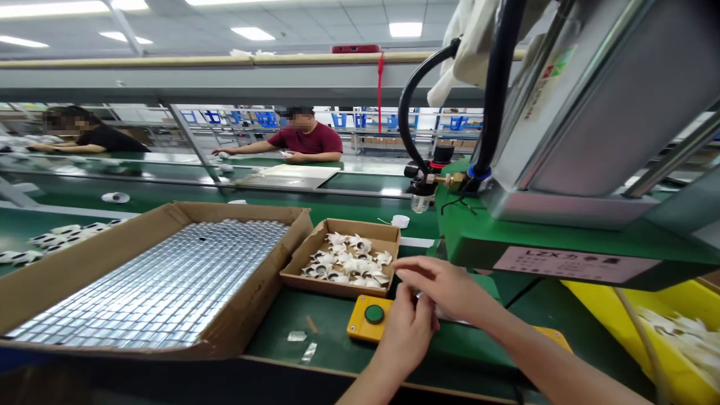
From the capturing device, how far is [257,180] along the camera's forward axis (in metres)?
0.944

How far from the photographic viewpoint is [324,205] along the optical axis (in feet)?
4.858

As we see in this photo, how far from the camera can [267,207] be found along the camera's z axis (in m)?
0.524

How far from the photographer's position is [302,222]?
46.2 centimetres

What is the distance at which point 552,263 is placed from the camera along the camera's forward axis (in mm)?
97

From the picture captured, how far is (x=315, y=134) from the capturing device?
146.5cm

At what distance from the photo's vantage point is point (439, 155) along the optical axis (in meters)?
0.274

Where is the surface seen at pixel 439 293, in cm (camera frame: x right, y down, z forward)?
(8.7, 13.3, 19.7)

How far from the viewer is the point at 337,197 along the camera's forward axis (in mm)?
1390

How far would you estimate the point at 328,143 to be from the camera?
145.2 cm

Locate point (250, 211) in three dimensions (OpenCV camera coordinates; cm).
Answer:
(-29.8, 3.2, 53.9)
